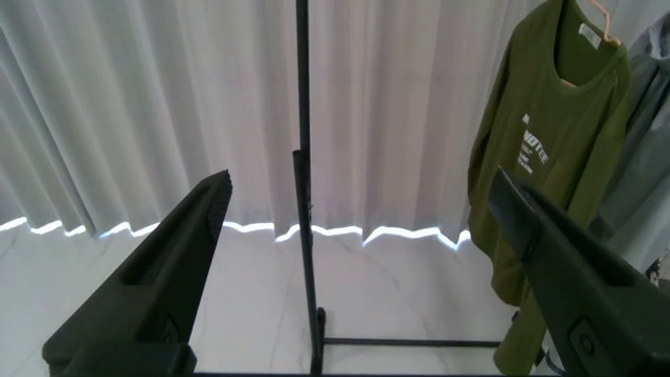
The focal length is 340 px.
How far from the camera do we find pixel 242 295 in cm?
133.6

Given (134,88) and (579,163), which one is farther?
(134,88)

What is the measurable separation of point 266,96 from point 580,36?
3.364ft

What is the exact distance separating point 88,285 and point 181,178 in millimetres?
564

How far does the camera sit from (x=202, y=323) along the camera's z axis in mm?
1228

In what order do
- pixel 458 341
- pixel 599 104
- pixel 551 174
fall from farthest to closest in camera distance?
1. pixel 458 341
2. pixel 551 174
3. pixel 599 104

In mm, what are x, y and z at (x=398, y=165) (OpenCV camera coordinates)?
(284, -106, 1502)

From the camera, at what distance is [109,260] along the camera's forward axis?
1.497m

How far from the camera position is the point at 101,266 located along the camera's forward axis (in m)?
1.467

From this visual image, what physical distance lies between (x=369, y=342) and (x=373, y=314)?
0.123 m

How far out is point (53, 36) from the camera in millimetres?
1163

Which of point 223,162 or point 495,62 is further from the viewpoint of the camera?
point 223,162

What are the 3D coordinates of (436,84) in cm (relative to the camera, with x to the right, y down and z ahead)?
(39.1, -40.4, 129.9)

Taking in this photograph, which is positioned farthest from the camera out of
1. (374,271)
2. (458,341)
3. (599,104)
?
(374,271)

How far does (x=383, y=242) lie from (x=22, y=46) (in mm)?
1572

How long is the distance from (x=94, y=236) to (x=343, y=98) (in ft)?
4.426

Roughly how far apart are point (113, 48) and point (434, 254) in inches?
58.98

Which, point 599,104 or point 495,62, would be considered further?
point 495,62

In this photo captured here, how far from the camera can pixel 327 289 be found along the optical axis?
4.489 feet

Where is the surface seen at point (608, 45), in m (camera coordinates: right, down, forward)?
(0.429, -0.226, 0.527)

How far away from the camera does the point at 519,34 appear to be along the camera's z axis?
69.5 cm

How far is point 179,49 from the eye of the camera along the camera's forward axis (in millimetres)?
1253

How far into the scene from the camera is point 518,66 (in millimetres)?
702
